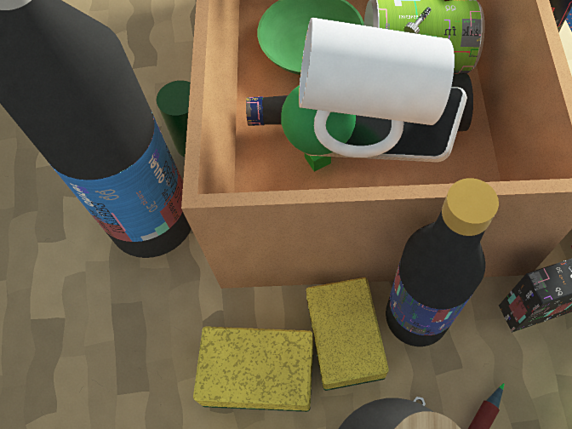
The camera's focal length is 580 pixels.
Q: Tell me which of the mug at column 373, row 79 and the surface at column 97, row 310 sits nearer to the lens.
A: the mug at column 373, row 79
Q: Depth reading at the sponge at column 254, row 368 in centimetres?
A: 48.8 cm
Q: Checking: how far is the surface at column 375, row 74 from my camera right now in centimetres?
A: 42.8 cm
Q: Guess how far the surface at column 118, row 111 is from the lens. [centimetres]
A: 40.2 cm
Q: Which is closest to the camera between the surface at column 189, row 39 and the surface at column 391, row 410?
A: the surface at column 391, row 410
